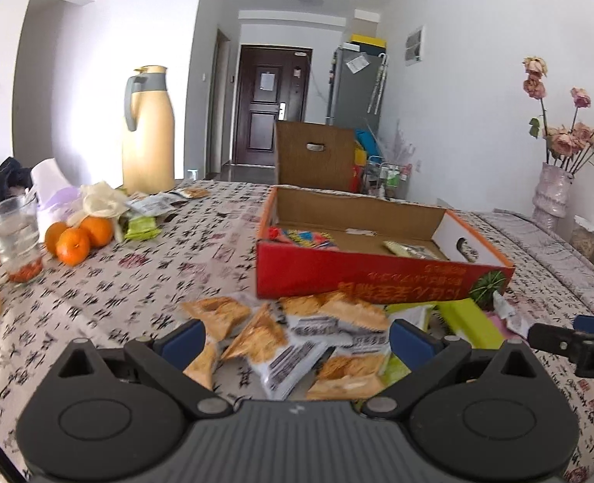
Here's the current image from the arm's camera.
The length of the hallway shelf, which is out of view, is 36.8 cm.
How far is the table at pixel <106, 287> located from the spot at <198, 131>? 3087 millimeters
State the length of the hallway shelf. 36.8 cm
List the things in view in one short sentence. In view are a gripper, wrapped snack packets, an open red box, oranges, a tan thermos jug, a vase of pink flowers, a patterned tablecloth and a dark door.
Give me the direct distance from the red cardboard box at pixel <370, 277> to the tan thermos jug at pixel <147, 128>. 570 millimeters
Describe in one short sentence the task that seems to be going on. The gripper seems to be moving packaged snacks between the tabletop and an open box.
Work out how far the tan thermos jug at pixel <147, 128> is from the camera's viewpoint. 556 millimeters
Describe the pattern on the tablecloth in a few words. Dark, plant-like print on a pale background
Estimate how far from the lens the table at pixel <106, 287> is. 292 millimeters
